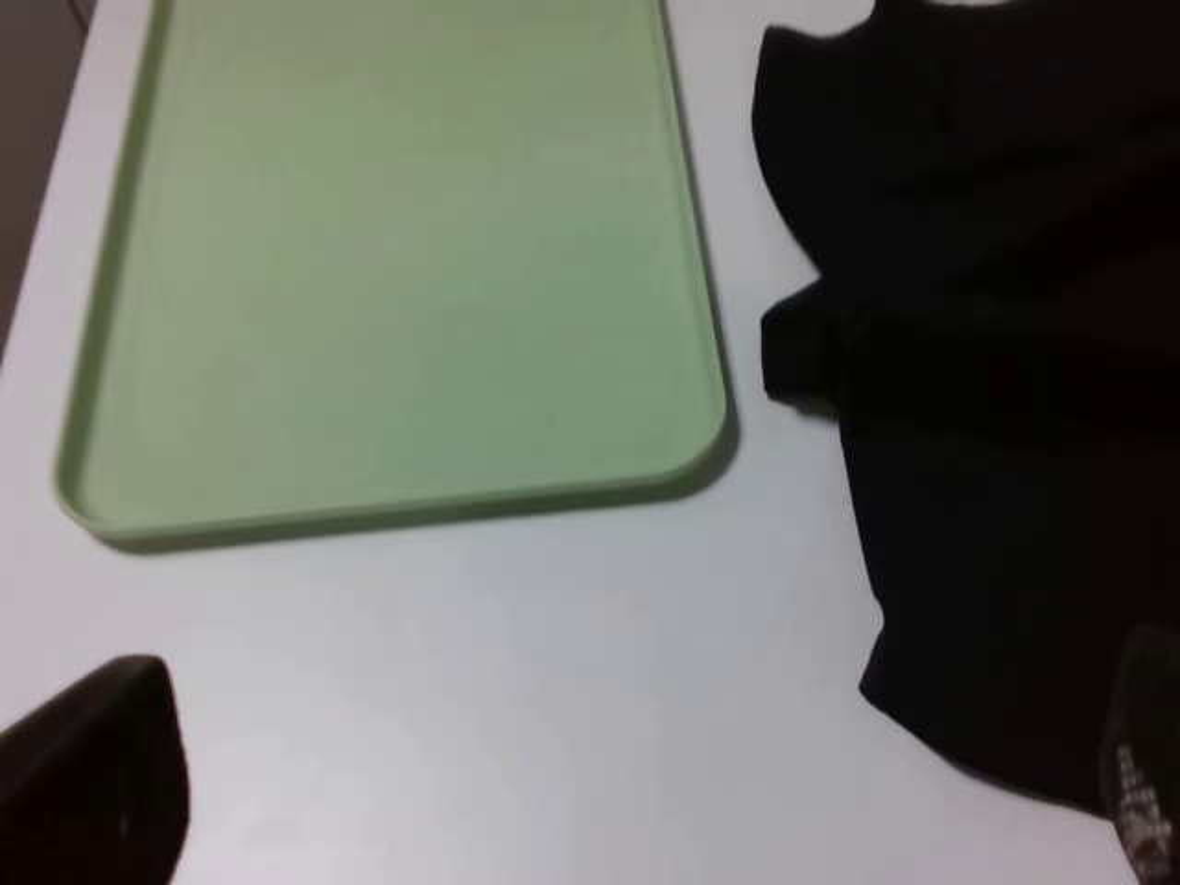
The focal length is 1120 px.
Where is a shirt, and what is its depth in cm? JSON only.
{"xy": [996, 369], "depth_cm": 41.5}
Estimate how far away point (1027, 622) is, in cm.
39.4
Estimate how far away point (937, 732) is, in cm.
37.7
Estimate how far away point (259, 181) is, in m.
0.541
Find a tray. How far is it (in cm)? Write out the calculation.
Position in the image: (389, 260)
Endpoints: (98, 275), (707, 275)
Apparent size = 707 − 98 = 609 px
True size ≈ 27.3 cm
Distance = focal length × true size / apparent size = 1120 × 27.3 / 609 = 50.2 cm
